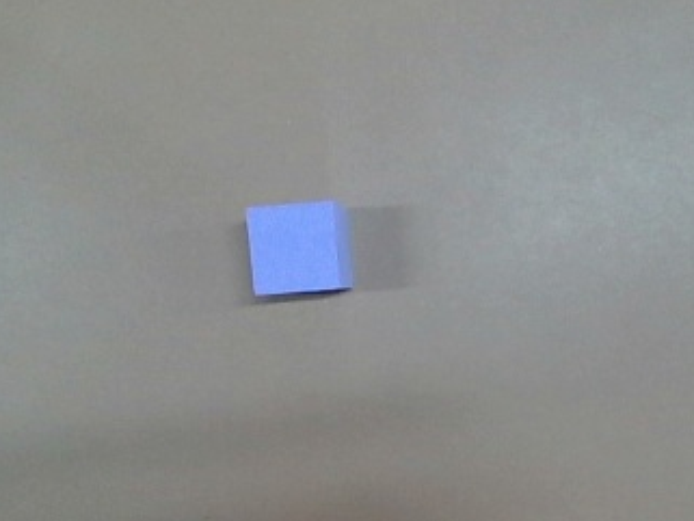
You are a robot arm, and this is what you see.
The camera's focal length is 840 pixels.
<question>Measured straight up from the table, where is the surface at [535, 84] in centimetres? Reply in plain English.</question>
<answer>It's 0.0 centimetres up.</answer>
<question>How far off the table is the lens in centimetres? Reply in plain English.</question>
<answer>It's 62.5 centimetres up.</answer>
